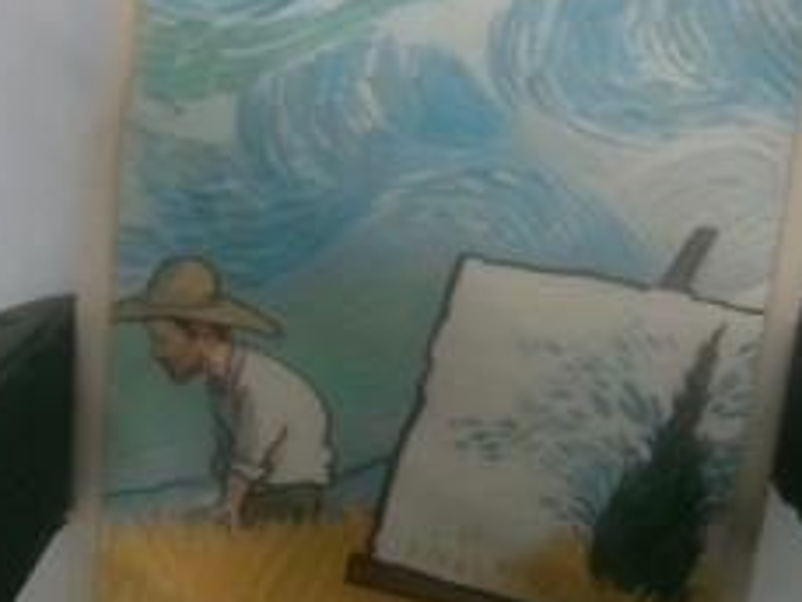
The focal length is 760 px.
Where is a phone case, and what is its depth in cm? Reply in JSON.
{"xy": [464, 141], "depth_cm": 7.2}
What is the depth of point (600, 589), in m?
0.077
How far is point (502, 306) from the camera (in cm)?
7.4
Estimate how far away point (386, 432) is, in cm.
7.5
